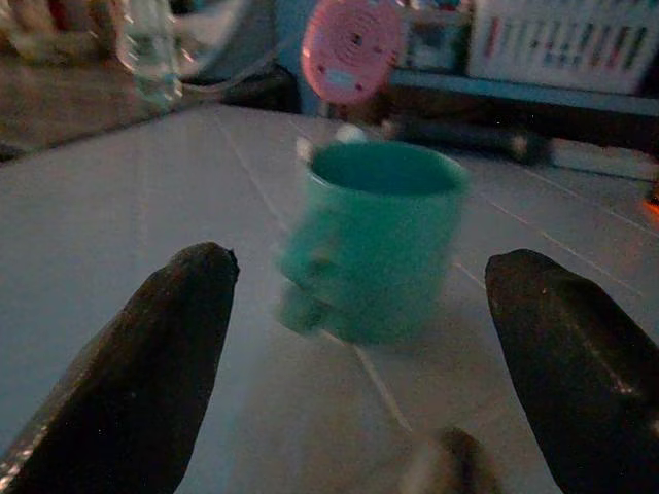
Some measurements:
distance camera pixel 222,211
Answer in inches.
13.3
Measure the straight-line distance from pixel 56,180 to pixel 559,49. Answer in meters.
0.570
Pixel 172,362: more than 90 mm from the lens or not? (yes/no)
No.
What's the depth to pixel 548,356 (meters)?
0.074
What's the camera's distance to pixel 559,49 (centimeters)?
50.3
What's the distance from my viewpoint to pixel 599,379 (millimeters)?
62
